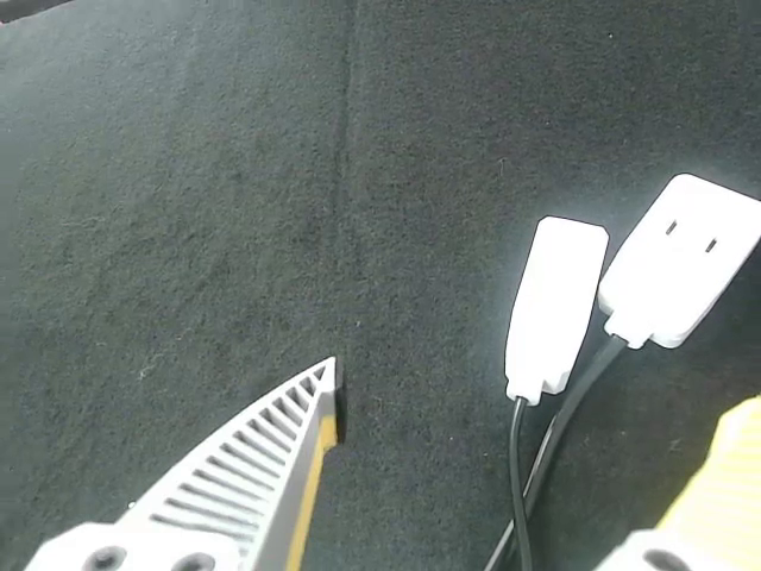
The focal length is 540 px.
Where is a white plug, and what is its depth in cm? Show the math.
Pixel: (687, 246)
Edges: (622, 337), (728, 191)
Size in pixels = √((728 - 622)² + (337 - 191)²) = 180 px
True size ≈ 5.7 cm
Depth = focal length × true size / size in pixels = 540 × 5.7 / 180 = 17.1 cm
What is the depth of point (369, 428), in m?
0.187
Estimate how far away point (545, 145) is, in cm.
22.7
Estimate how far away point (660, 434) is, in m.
0.162
